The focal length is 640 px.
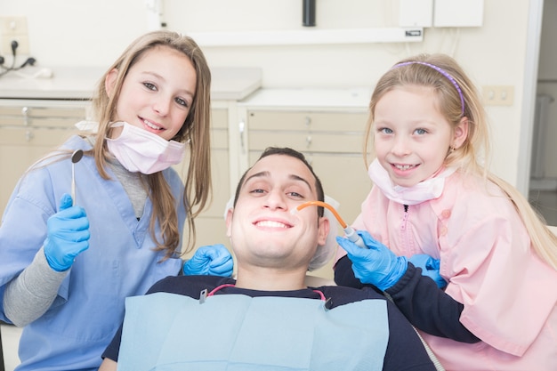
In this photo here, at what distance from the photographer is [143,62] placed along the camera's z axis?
174cm

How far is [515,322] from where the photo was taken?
4.73ft

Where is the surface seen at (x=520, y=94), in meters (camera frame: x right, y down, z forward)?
(1.36, -0.51, 3.61)

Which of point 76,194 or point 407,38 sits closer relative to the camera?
point 76,194

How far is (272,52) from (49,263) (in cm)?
259

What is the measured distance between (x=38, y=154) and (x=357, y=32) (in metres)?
1.85

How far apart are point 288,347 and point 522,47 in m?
2.84

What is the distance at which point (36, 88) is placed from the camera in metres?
3.31

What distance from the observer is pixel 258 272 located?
1.61m

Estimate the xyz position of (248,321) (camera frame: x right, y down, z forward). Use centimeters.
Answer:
(-6, 29, 137)

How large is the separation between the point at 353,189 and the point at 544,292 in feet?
5.87

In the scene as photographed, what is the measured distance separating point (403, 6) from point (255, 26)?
86 cm

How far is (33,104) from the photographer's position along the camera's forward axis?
3281 mm

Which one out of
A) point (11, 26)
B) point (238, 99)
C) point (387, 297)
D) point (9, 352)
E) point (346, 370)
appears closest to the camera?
point (346, 370)

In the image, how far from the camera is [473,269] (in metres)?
1.45

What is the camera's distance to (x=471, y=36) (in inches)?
141

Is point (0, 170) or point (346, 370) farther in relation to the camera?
point (0, 170)

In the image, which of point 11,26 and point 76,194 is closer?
point 76,194

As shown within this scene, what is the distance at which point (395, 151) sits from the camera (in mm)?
1562

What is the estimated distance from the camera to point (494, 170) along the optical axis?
145 inches

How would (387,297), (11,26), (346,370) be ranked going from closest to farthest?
(346,370) < (387,297) < (11,26)

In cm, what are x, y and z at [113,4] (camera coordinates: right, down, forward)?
(-99, -108, 385)

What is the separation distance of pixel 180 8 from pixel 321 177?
1380mm
